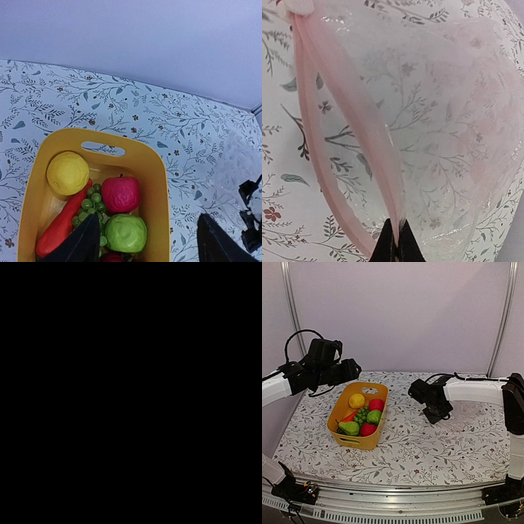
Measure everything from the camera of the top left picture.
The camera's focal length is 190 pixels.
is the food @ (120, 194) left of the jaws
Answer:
Yes.
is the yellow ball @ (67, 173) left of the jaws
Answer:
Yes.
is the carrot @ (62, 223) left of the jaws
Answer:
Yes.
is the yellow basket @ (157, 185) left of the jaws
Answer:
No.
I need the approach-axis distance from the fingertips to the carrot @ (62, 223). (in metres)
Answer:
About 0.104 m.
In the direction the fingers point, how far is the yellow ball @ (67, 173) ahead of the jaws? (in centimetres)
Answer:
About 15.7 cm.
